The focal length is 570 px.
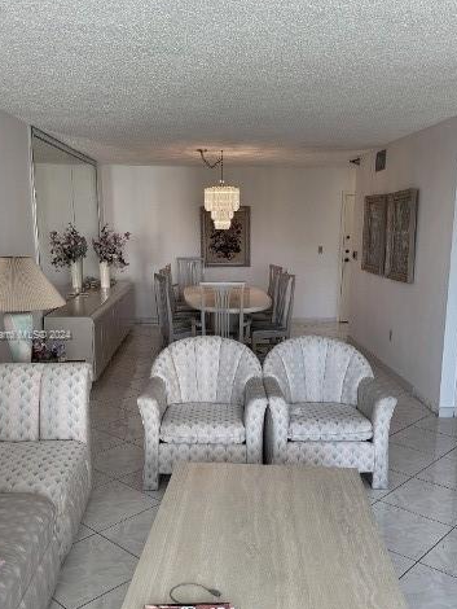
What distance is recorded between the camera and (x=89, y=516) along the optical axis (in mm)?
2921

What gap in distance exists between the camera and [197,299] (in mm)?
5921

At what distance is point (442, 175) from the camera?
14.8 feet

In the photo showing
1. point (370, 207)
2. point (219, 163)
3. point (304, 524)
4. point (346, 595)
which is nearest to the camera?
point (346, 595)

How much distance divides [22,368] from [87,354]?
2083 mm

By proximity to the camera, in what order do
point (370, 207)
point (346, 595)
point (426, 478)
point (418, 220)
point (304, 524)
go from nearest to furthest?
point (346, 595)
point (304, 524)
point (426, 478)
point (418, 220)
point (370, 207)

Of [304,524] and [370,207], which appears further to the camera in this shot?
[370,207]

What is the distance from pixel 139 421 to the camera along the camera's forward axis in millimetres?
4352

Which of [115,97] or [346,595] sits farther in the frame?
[115,97]

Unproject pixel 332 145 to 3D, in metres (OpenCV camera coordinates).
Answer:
(1.04, -1.59, 5.77)

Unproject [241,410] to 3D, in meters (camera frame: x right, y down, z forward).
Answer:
(0.08, 0.64, 3.41)

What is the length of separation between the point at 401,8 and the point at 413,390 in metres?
3.56

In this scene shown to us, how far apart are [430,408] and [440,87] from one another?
8.17 feet

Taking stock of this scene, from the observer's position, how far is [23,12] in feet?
7.18

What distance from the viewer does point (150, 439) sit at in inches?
124

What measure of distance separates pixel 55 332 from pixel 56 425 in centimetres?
210

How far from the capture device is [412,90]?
3.43m

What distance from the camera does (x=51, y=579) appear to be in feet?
7.16

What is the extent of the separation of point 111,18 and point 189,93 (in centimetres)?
131

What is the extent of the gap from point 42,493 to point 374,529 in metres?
1.36

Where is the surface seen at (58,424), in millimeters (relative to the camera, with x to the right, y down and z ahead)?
(-867, 614, 2868)

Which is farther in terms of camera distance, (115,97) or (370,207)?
(370,207)

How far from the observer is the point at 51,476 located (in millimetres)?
2441
